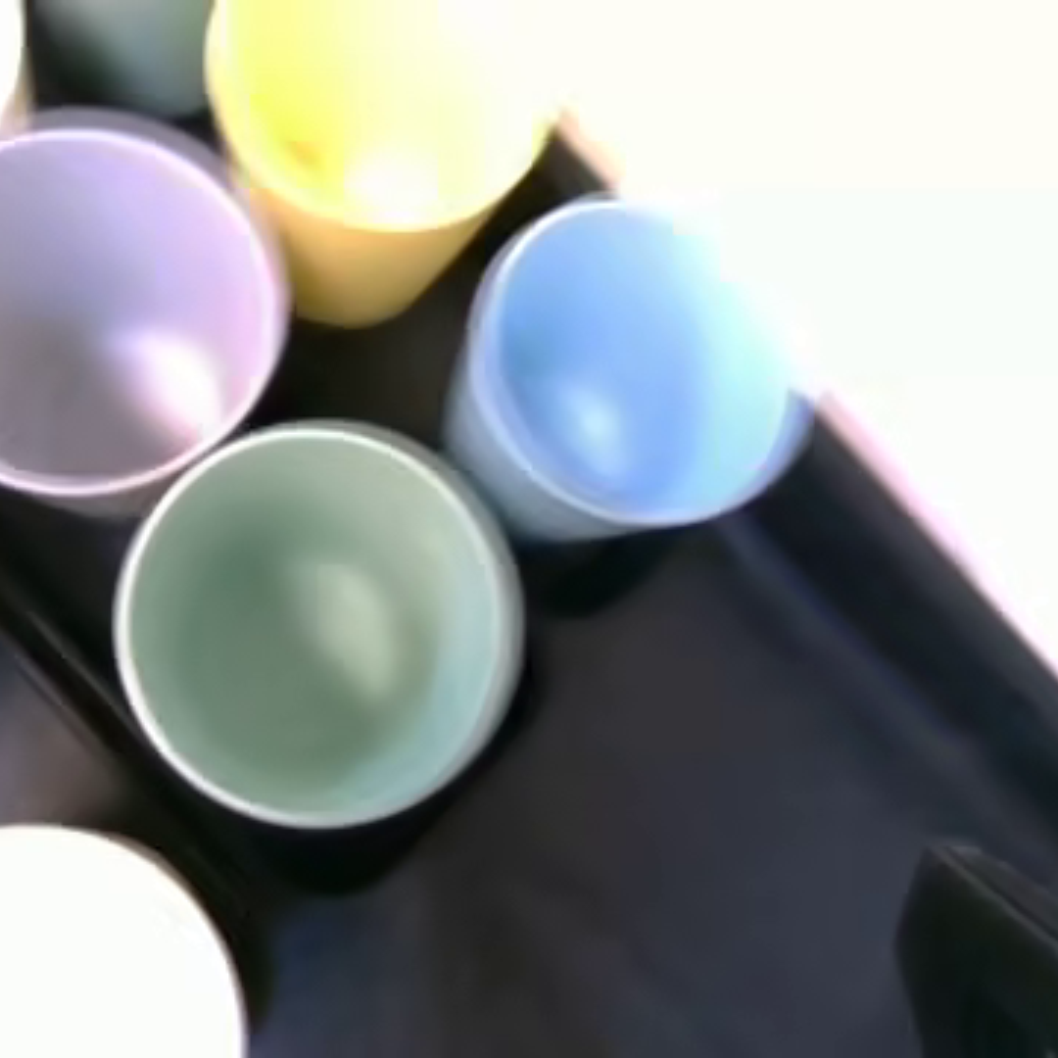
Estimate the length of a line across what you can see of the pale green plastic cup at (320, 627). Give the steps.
Physical size ≈ 8.0 cm
Edge pixels: (177, 484), (463, 770)
Size in pixels = √((463 − 177)² + (770 − 484)²) = 404 px
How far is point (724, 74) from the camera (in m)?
0.28
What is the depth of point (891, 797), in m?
0.29
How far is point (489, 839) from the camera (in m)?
0.28
